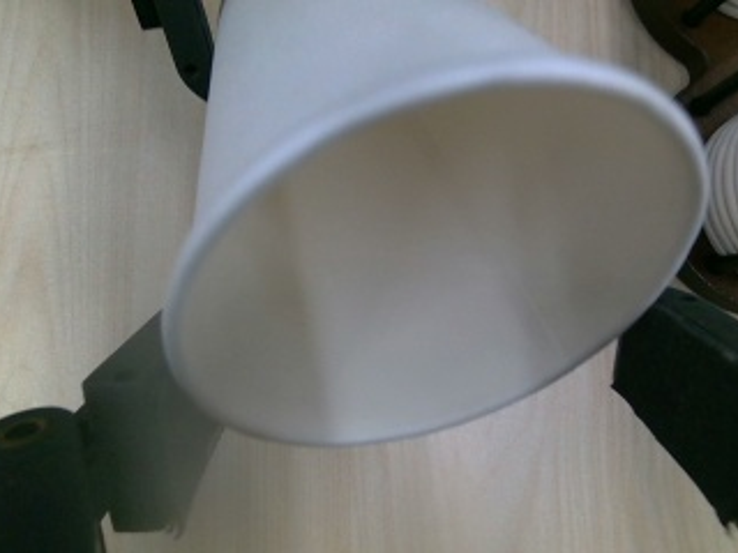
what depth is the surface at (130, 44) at Around 196mm.
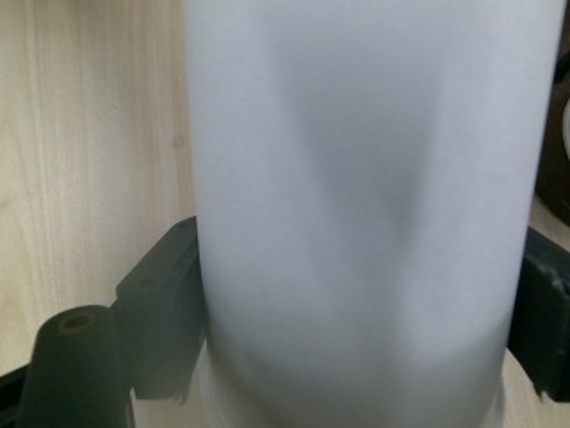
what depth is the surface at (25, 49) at Around 196mm.
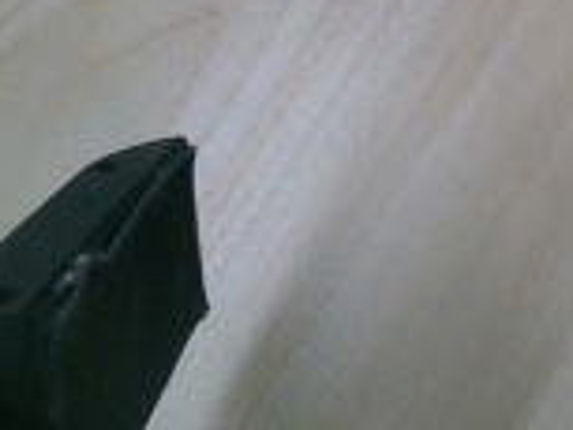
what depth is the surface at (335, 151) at Around 145mm.
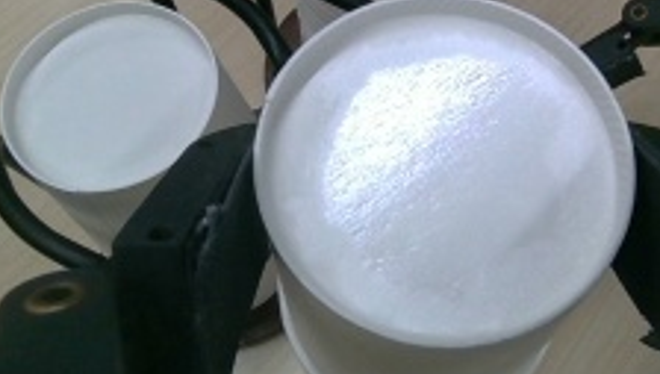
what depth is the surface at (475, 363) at Around 82mm.
